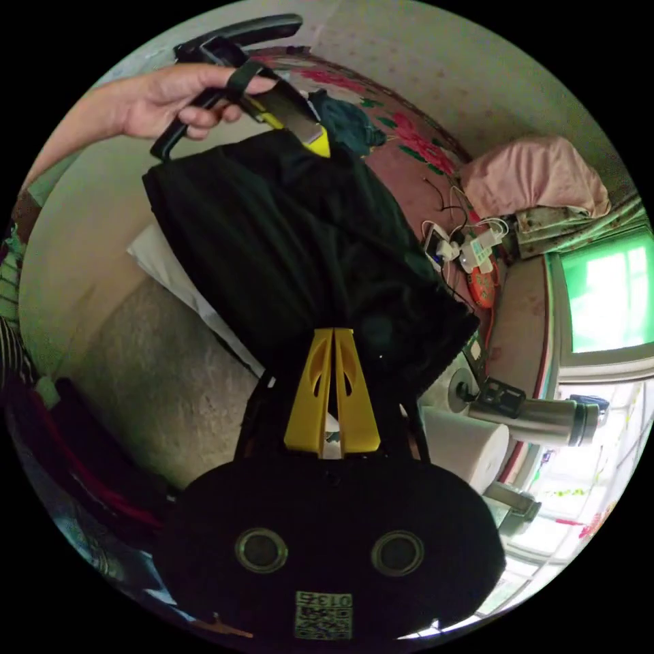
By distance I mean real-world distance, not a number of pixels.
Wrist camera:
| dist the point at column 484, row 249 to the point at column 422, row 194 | 34.4cm. |
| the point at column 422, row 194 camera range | 63.2cm. |
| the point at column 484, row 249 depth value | 56.3cm. |
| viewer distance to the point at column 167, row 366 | 23.6cm. |
